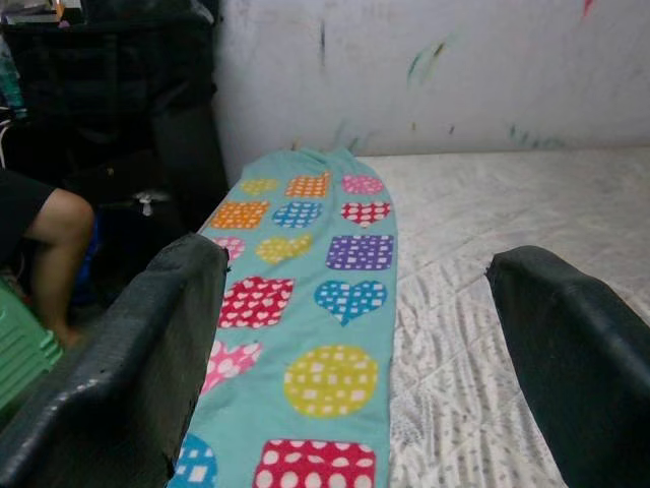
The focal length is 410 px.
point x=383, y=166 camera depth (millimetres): 1255
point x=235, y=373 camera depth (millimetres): 598
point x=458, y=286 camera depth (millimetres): 727
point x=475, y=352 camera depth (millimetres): 593
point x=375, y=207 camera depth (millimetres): 1012
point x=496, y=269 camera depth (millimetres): 106
